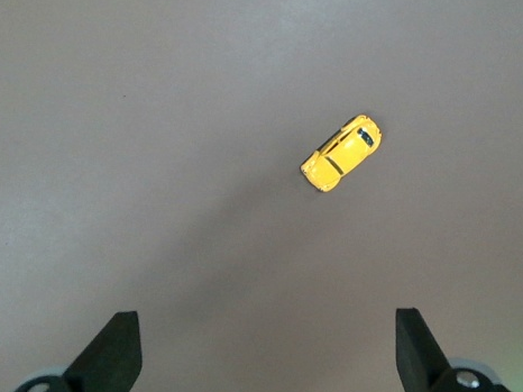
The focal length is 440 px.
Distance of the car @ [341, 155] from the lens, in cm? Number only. 52.0
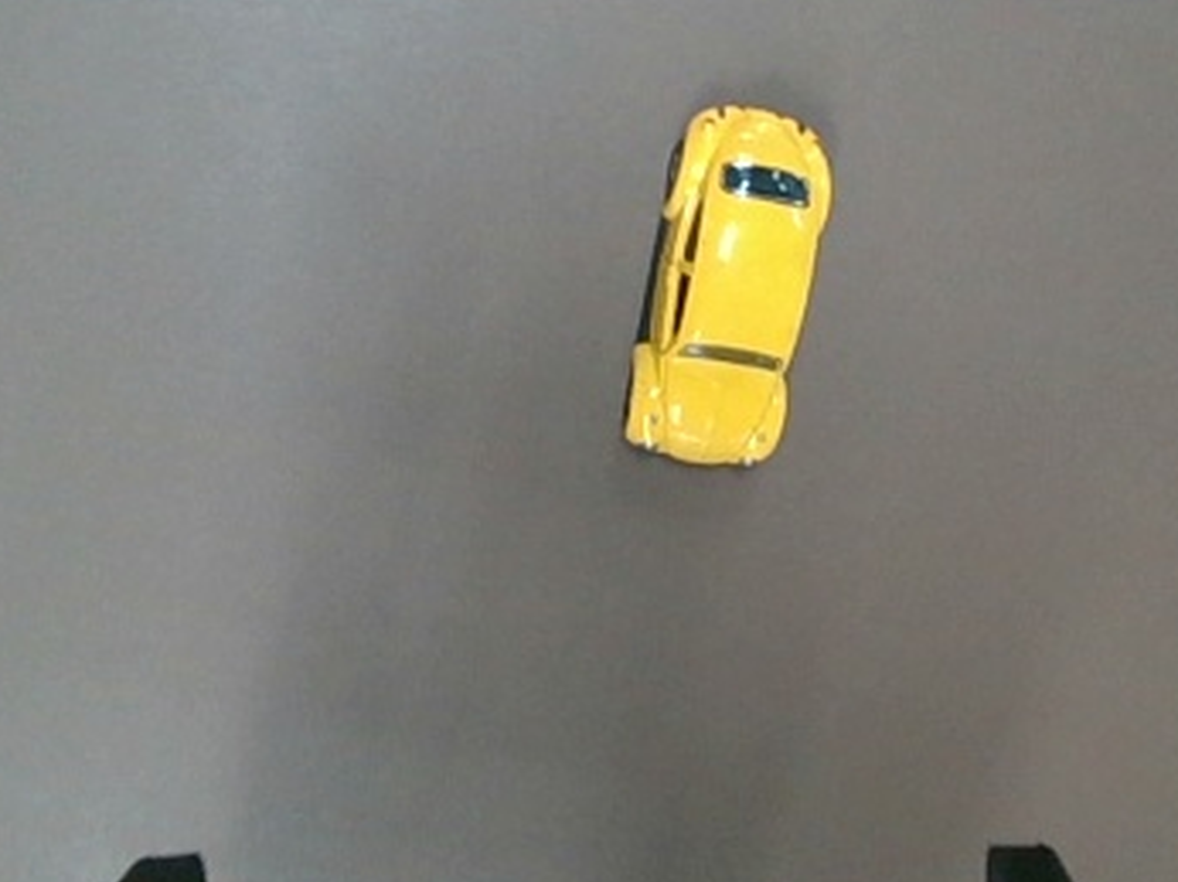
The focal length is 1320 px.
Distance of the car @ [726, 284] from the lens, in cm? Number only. 37.6
